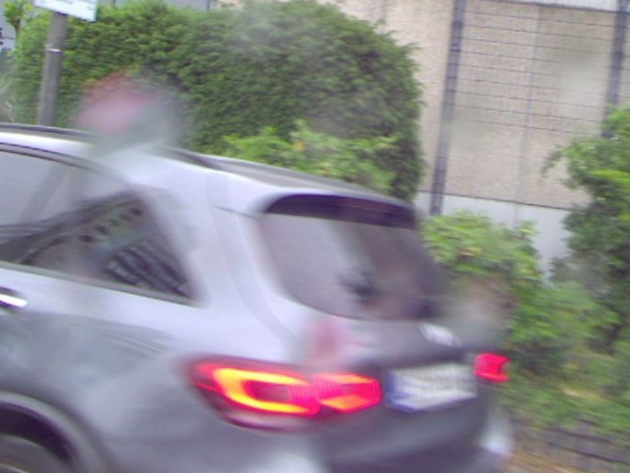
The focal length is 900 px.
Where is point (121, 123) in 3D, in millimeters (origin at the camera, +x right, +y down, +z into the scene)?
(-2977, -1679, 13970)

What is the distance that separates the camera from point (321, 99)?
11.7 m

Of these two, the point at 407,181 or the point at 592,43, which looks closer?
the point at 407,181

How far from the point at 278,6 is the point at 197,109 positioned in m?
1.82

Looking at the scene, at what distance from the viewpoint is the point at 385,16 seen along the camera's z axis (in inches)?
555

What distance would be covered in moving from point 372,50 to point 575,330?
6.36 m

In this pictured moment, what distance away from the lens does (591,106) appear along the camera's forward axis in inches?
535

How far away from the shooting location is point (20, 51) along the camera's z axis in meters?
15.5

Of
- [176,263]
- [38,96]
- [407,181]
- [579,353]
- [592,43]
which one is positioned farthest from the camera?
[38,96]

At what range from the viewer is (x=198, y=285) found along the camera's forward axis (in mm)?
2607

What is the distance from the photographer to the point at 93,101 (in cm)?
1424

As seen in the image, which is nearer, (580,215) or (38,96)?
(580,215)

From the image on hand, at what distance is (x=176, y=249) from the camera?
2.70 meters

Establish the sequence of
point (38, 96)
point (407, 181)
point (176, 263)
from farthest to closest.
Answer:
1. point (38, 96)
2. point (407, 181)
3. point (176, 263)

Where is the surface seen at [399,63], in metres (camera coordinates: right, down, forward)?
(1.13, -2.23, 12.01)

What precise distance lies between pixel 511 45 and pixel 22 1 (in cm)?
1066

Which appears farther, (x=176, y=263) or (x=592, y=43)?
(x=592, y=43)

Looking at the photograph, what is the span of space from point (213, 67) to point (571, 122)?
548 cm

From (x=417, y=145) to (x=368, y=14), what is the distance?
2945 mm

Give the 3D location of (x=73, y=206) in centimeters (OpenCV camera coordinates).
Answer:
(-79, -10, 298)

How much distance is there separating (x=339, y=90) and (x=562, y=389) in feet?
20.4

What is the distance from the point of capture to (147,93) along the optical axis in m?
13.6

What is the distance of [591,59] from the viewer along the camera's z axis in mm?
13562
